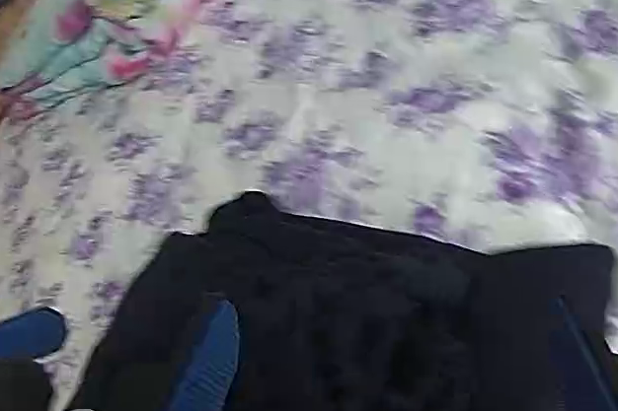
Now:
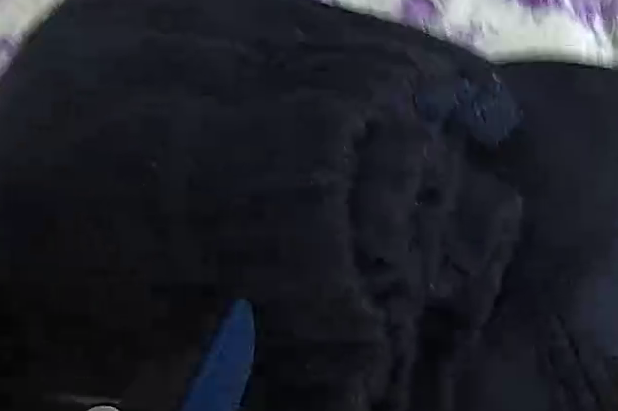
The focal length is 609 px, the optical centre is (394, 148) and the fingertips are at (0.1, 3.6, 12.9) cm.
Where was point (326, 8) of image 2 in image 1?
[355, 230]
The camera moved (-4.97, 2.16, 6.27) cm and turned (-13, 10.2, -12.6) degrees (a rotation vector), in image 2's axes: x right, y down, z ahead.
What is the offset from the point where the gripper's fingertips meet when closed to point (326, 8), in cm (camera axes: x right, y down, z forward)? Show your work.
Match in image 1: (355, 230)
Lens distortion: small
With the camera's turn undone = (355, 230) rotated by (13, -10.2, 12.6) degrees = (242, 69)
Disparity in x = 242 - 326 = -84 px
Pixels from centre = 242 - 394 = -152 px
Depth = (focal length * move right - pixels from centre * move ahead) / disparity = (609 * (-4.97) - (-152) * 6.27) / (-84) = (-3026.73 - (-953.04)) / (-84) = -2073.69 / (-84) = 24.7 cm
Right of the camera ~ -2.8 cm
Down from the camera ~ -5.9 cm
Offset = (right, down, depth) - fingertips = (-2.8, -5.9, 24.7) - (0.1, 3.6, 12.9) = (-2.9, -9.5, 11.8) cm
Between the fingers? no
